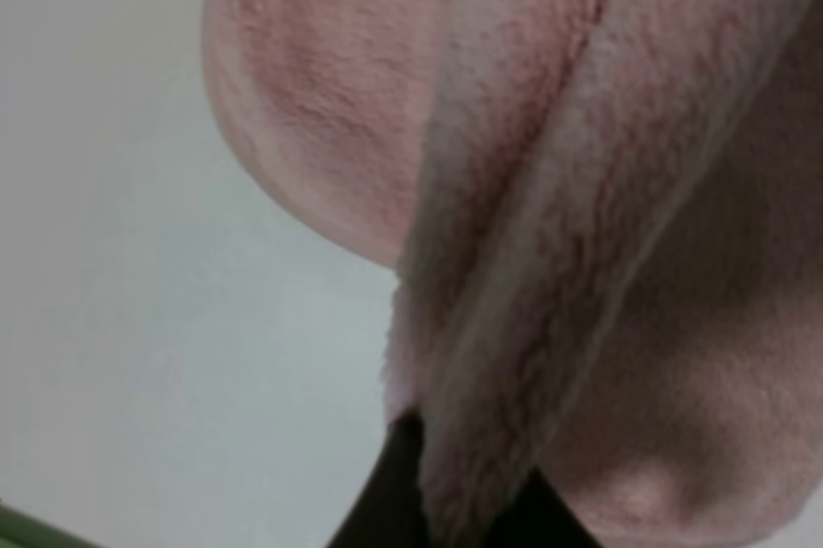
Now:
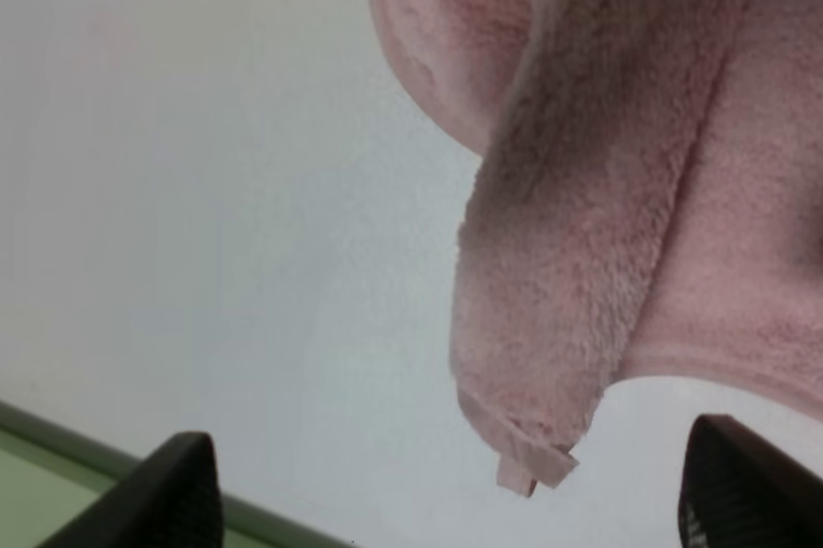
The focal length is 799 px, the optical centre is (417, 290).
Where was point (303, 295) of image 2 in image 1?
[130, 326]
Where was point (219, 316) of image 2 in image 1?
[49, 341]
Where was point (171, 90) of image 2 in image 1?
[15, 129]
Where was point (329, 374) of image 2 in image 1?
[152, 402]
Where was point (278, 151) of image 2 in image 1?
[113, 194]
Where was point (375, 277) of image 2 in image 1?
[199, 315]
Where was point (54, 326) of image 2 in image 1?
out of view
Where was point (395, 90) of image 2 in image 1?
[222, 152]
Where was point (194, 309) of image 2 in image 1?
[25, 334]
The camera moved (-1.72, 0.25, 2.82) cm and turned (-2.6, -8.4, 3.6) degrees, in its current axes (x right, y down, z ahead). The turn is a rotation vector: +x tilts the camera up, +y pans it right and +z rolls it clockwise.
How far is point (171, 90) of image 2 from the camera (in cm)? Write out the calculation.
In image 1: (15, 129)
Lens distortion: small
Corrected for the turn = (15, 129) rotated by (2.6, 8.4, -3.6) degrees = (140, 123)
Disparity in y = 123 - 90 = 33 px
Pixels from centre = 123 - 290 = -167 px
Depth = (focal length · move down - pixels from centre · move ahead) / disparity = (799 · 0.25 - (-167) · 2.82) / 33 = (199.75 - (-470.94)) / 33 = 670.69 / 33 = 20.3 cm
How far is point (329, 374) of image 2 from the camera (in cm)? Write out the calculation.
In image 1: (152, 402)
Lens distortion: small
Corrected for the turn = (152, 402) rotated by (2.6, 8.4, -3.6) degrees = (284, 374)
Disparity in x = 284 - 329 = -45 px
Pixels from centre = 284 - 417 = -133 px
Depth = (focal length · move right - pixels from centre · move ahead) / disparity = (799 · (-1.72) - (-133) · 2.82) / (-45) = (-1374.28 - (-375.06)) / (-45) = -999.22 / (-45) = 22.2 cm
